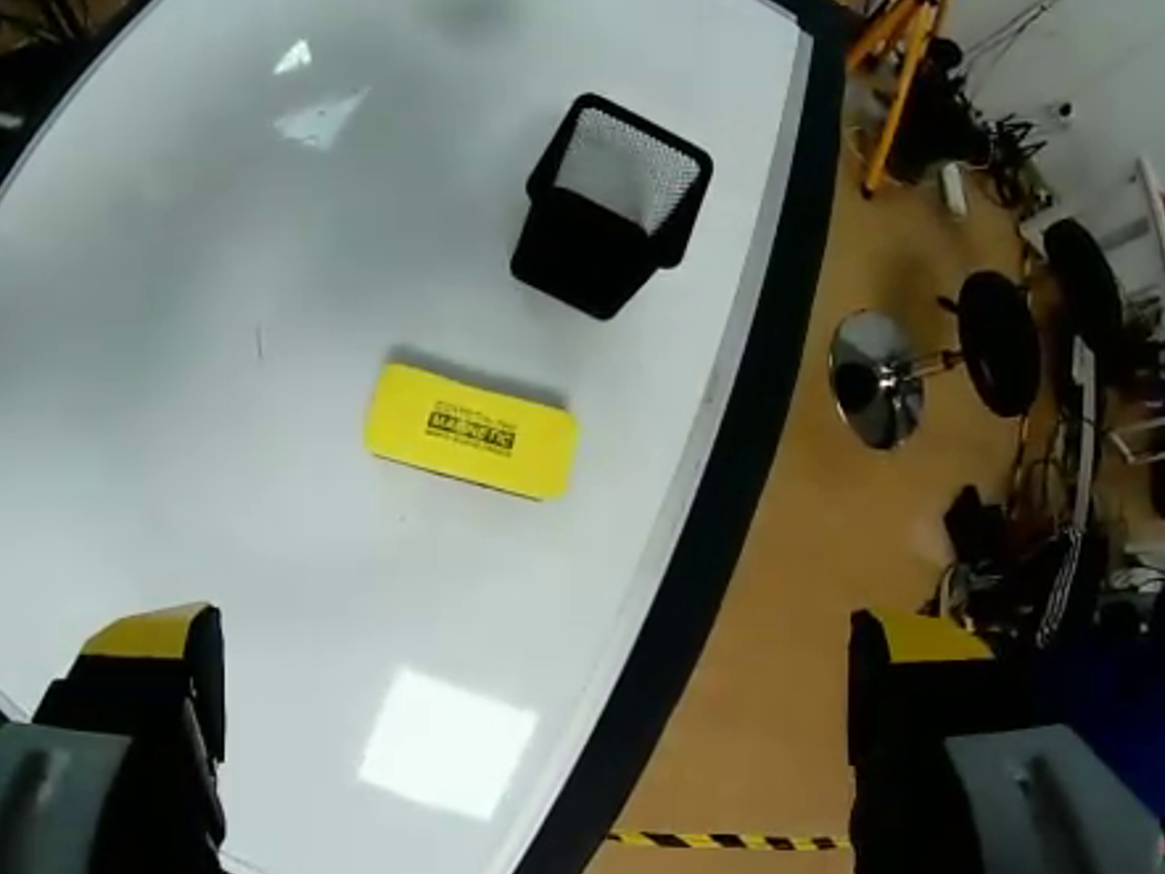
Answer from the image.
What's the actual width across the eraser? 48 millimetres
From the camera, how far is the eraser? 285 millimetres
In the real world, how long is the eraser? 109 millimetres
